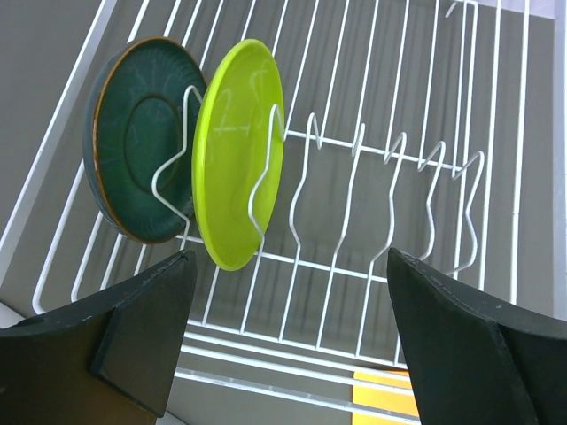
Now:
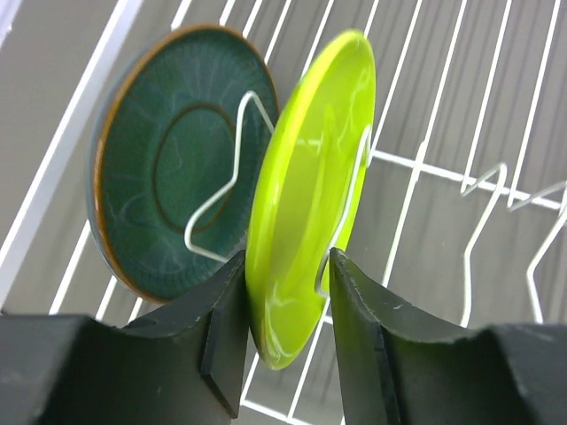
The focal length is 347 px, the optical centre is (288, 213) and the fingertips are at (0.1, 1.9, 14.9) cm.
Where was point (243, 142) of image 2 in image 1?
[188, 122]
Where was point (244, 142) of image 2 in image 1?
[190, 123]
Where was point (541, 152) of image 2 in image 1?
[408, 124]
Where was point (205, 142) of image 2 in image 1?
[157, 123]
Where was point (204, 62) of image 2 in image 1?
[153, 64]
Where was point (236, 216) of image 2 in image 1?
[186, 182]
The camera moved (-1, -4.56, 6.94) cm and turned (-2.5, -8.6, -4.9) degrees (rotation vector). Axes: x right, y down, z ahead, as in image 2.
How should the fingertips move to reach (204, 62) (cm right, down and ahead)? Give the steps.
Same point in image 1: (153, 64)
Lens distortion: too large to triangulate
Depth by eye ≈ 14.9 cm
Right of the camera = (x - centre x) * depth / focal length = (204 - 288) * 14.9 / 347 = -3.6 cm
Down from the camera = (y - centre y) * depth / focal length = (62 - 213) * 14.9 / 347 = -6.5 cm
From the fingertips = (right, down, depth) - fingertips = (-3.6, -6.5, 14.9) - (0.1, 1.9, 14.9) = (-3.7, -8.4, 0.0) cm
Would the fingertips close on that exact spot? no
